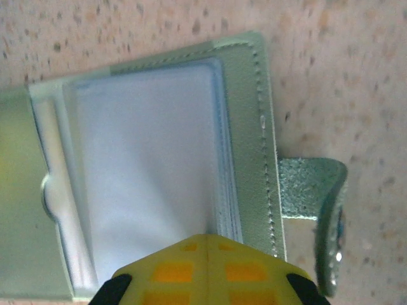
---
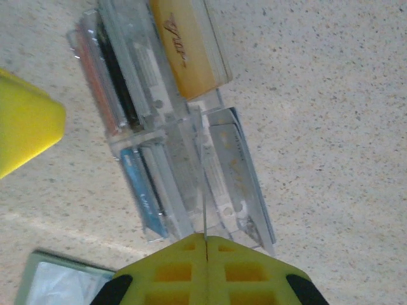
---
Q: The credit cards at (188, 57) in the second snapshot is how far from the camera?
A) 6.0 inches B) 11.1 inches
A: A)
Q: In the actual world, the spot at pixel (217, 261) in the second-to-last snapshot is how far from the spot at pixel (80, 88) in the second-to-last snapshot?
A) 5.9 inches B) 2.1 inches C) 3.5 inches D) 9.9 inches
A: C)
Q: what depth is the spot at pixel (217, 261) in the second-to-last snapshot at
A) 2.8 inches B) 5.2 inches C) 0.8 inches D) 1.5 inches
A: A)
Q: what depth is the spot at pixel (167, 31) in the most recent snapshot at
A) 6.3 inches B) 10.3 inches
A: A)
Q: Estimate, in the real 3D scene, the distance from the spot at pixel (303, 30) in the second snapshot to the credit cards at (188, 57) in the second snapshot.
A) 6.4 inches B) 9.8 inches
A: A)
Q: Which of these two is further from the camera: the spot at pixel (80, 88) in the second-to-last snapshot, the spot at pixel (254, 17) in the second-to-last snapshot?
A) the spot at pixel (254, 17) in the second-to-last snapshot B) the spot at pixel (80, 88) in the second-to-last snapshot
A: B)
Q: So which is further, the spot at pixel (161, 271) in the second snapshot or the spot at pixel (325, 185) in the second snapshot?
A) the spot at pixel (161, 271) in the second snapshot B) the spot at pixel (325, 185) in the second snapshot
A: B)
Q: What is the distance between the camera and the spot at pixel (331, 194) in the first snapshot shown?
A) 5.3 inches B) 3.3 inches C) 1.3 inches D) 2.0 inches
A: B)
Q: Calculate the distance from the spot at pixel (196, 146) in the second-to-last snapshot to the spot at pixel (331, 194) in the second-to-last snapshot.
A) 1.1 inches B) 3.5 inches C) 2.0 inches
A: C)
